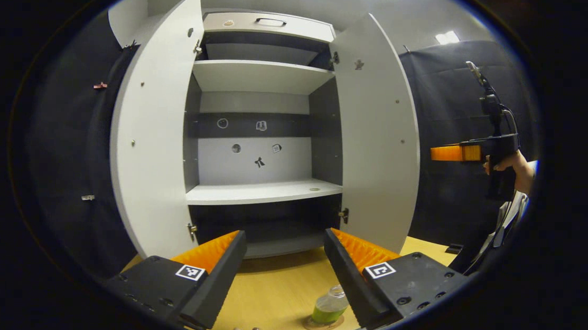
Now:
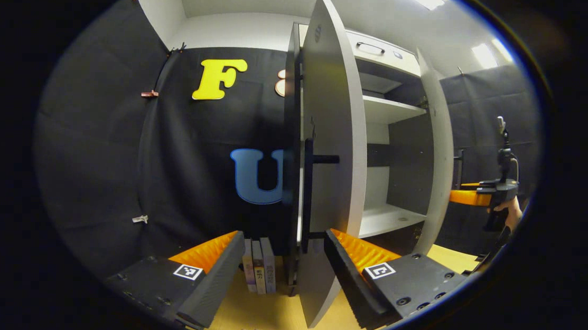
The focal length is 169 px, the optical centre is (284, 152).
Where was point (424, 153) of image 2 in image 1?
[336, 116]
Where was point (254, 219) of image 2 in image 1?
hidden
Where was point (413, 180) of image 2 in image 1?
[330, 147]
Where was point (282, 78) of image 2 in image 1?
hidden
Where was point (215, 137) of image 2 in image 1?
hidden
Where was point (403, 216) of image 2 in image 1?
[316, 187]
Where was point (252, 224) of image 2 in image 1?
hidden
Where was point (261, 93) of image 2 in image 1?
hidden
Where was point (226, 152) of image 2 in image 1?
hidden
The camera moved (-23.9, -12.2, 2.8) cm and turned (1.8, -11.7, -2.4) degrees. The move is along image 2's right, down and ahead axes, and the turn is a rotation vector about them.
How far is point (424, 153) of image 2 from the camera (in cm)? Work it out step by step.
Same point in image 1: (336, 116)
Lens distortion: too large to triangulate
Depth by eye ~ 48.2 cm
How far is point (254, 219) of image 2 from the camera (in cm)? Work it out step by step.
Same point in image 1: hidden, so can't triangulate
Depth by eye ~ 78.5 cm
